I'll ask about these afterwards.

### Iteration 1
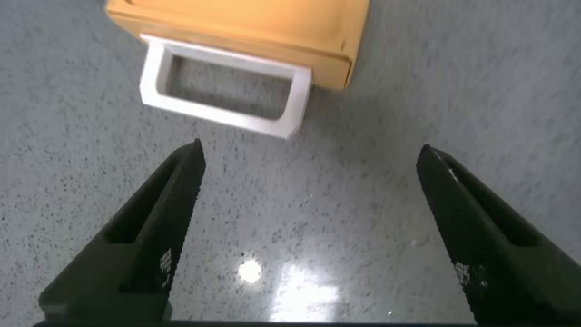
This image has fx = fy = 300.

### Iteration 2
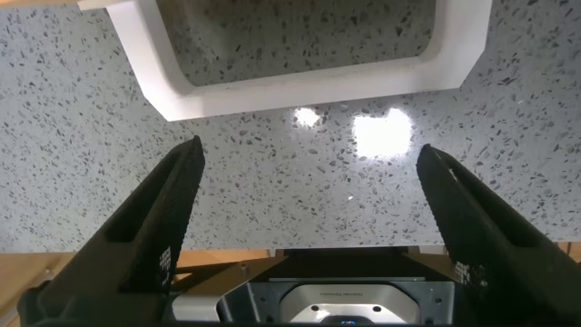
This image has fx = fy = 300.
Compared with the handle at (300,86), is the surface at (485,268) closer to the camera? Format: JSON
{"value": true}
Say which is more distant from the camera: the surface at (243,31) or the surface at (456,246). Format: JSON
{"value": "surface at (243,31)"}
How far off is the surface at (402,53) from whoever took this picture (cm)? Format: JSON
{"value_cm": 14.4}
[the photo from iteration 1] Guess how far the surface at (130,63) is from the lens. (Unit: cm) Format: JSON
{"value_cm": 30.3}
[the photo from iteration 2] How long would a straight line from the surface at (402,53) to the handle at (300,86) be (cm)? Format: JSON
{"value_cm": 5.7}
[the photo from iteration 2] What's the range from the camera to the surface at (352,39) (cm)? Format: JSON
{"value_cm": 14.4}
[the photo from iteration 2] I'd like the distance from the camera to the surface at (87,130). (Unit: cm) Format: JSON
{"value_cm": 19.3}
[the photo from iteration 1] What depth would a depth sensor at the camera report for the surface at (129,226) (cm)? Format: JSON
{"value_cm": 8.1}
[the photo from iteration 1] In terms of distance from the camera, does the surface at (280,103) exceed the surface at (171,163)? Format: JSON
{"value": true}
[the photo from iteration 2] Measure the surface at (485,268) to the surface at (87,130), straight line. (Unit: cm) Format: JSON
{"value_cm": 22.4}
